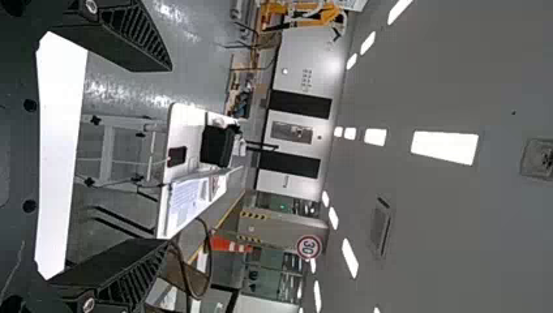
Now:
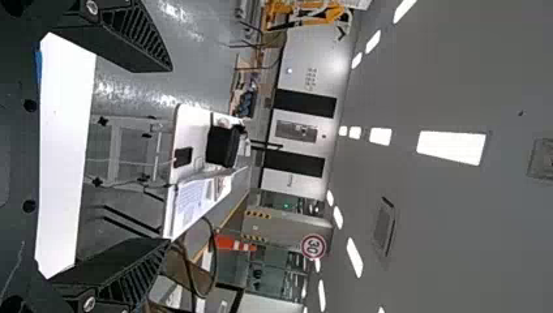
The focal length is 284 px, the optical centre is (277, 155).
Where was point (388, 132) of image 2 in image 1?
[382, 132]
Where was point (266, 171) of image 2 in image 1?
[262, 172]
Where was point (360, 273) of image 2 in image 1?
[355, 273]
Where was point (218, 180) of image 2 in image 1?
[213, 180]
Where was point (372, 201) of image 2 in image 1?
[368, 202]
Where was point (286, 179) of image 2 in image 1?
[281, 180]
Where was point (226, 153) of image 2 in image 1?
[221, 153]
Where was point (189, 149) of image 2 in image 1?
[183, 148]
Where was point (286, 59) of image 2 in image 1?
[281, 60]
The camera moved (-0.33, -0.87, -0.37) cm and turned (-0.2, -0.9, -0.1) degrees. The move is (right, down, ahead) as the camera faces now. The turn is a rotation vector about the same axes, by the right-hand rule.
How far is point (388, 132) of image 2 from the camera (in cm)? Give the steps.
Same point in image 1: (382, 132)
Lens distortion: small
With the camera's turn undone = (382, 132) rotated by (0.2, 0.9, 0.1) degrees = (387, 131)
Shift in x = 387 - 388 = -1 px, too small to triangulate
Depth by eye ≈ 458.5 cm
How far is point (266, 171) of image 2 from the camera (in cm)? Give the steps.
Same point in image 1: (262, 172)
Lens distortion: small
With the camera's turn undone = (262, 172) rotated by (0.2, 0.9, 0.1) degrees = (266, 171)
Shift in x = 266 - 266 = 0 px, too small to triangulate
Depth by eye ≈ 946.1 cm
